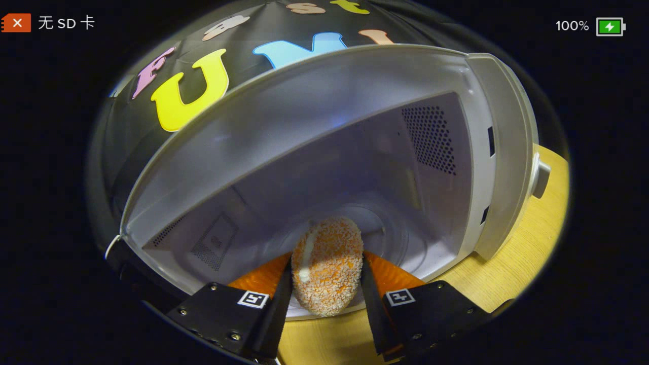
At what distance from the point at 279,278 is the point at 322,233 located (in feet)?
0.178

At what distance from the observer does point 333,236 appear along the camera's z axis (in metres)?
0.127

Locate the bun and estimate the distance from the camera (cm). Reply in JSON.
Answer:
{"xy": [327, 263], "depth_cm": 11.0}

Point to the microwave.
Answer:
(324, 152)

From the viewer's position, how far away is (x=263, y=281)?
0.084 meters

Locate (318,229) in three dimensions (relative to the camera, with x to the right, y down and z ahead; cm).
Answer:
(-0.6, 4.2, 13.3)

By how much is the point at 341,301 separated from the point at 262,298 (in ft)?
0.204

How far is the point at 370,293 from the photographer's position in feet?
0.264

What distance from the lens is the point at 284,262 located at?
0.382ft

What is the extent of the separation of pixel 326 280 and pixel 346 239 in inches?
1.63

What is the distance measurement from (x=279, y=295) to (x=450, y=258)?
0.164m

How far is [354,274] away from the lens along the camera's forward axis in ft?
0.344

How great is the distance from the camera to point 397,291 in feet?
0.213

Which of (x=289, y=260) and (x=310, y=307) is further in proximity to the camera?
(x=289, y=260)

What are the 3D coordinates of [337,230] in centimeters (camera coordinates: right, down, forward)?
(1.0, 4.3, 13.1)

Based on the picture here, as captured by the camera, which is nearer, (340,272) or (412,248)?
(340,272)

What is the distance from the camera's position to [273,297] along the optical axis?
0.220ft

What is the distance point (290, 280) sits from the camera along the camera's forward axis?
104 mm

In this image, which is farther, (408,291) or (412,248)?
(412,248)
